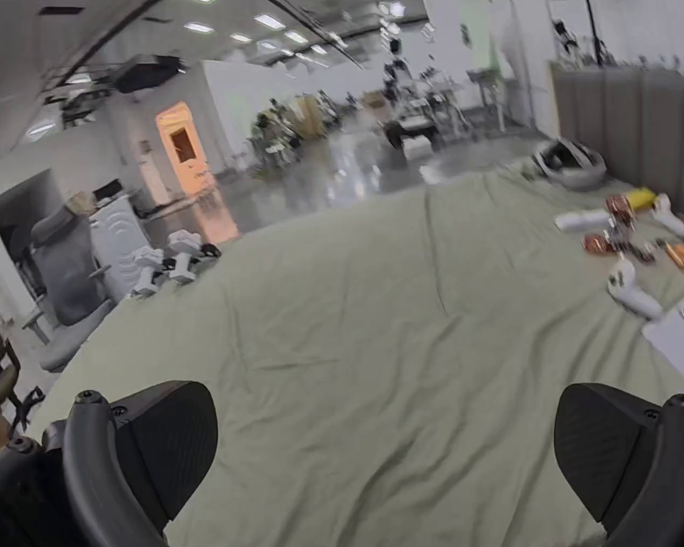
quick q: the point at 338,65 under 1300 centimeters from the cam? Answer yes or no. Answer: Yes
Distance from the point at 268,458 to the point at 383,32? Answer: 8064 millimeters
